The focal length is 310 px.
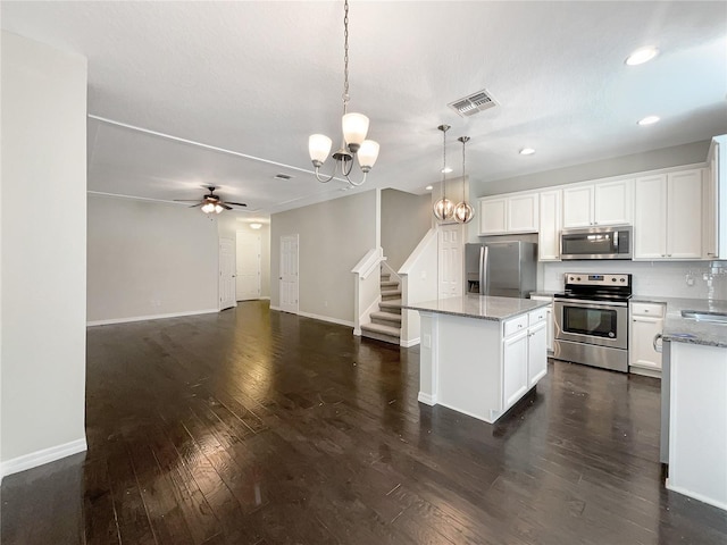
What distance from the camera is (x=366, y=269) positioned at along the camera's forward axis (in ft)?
19.5

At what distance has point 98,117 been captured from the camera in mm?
3139

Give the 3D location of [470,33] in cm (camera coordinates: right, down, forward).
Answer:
(69, -154, 199)

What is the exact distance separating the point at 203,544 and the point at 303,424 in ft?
3.82

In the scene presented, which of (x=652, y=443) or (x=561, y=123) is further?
(x=561, y=123)

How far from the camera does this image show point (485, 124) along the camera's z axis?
3.28m

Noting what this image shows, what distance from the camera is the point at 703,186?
3.47 meters

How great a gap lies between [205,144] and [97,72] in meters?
1.43

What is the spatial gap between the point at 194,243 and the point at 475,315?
764 centimetres

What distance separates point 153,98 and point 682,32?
4005 mm

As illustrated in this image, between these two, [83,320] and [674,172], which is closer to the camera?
[83,320]

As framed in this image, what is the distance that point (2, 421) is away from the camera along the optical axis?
1.95 m

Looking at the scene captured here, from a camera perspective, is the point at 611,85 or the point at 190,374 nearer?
the point at 611,85

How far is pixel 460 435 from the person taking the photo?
246 cm

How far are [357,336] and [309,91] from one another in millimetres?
4184

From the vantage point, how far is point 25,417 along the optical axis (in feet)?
6.65

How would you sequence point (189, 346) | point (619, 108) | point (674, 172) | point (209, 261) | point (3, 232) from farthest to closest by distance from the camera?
1. point (209, 261)
2. point (189, 346)
3. point (674, 172)
4. point (619, 108)
5. point (3, 232)

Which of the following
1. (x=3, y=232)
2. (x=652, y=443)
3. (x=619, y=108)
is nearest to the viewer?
(x=3, y=232)

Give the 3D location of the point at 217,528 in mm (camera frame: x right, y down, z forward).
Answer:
(-746, 1310, 1577)

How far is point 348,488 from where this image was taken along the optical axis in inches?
73.3

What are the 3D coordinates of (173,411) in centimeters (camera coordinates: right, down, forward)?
(-175, 128, 284)

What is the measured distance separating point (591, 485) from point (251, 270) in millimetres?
10994

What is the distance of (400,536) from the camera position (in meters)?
1.52
